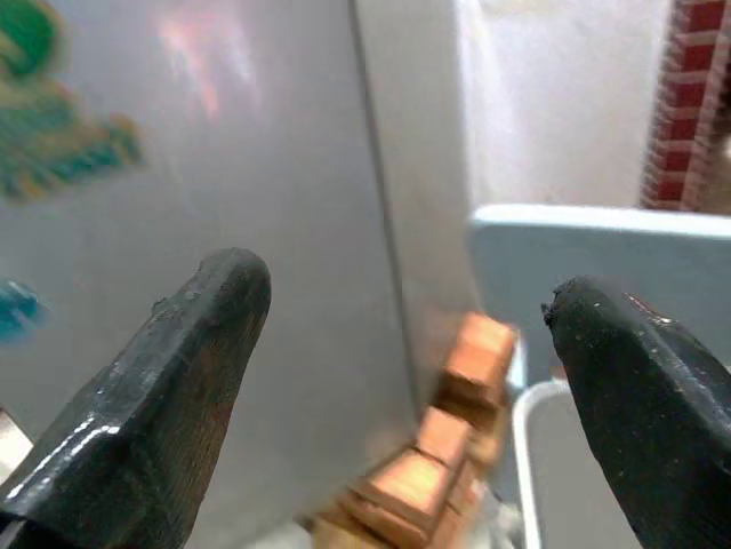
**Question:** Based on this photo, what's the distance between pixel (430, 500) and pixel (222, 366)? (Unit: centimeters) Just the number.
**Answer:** 73.3

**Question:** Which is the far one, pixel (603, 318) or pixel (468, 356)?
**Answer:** pixel (468, 356)

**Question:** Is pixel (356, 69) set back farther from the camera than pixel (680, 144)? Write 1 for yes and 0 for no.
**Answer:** 0

